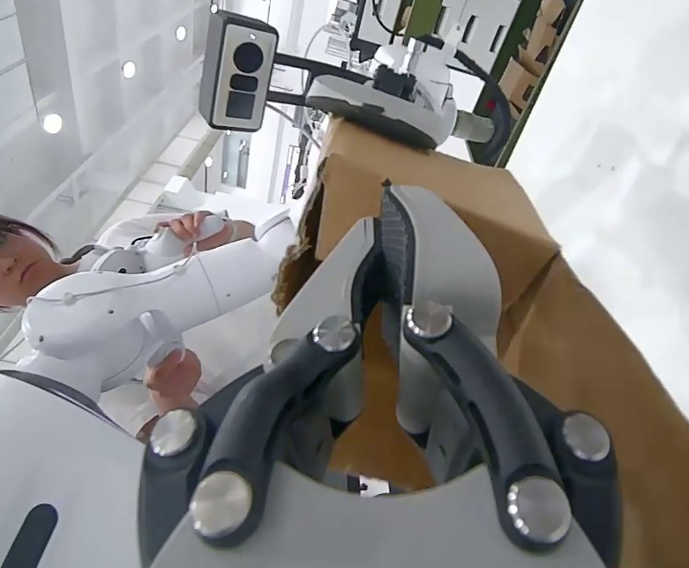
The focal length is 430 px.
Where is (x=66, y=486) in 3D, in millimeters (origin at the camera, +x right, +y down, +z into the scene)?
(-223, 162, 380)

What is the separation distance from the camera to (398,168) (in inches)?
5.23

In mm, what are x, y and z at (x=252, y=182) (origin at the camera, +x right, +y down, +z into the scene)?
(-1285, -1393, 5855)

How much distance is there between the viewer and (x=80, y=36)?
4.09m

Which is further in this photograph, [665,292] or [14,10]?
[14,10]

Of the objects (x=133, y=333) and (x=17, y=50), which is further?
(x=17, y=50)

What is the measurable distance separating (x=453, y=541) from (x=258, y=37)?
256 millimetres

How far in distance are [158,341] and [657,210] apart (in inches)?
22.08

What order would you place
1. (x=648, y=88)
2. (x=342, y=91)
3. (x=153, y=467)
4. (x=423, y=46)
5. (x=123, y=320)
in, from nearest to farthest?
(x=153, y=467) → (x=342, y=91) → (x=423, y=46) → (x=648, y=88) → (x=123, y=320)

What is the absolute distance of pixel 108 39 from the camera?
4403mm

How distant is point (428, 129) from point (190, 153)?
243.92 inches

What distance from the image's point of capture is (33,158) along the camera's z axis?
4.21 metres

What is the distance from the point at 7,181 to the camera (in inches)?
159.02

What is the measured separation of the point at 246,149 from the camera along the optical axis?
5.75 metres

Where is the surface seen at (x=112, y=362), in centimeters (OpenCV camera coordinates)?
(-26.7, 8.8, 53.1)

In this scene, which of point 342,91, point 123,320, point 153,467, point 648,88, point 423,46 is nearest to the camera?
point 153,467

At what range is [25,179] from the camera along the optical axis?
13.815 ft

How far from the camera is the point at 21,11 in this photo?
3.60 m

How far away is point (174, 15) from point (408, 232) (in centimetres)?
656.4

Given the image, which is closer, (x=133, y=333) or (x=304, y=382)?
(x=304, y=382)

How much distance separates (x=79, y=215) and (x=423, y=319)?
18.614ft

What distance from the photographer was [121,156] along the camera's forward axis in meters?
5.20
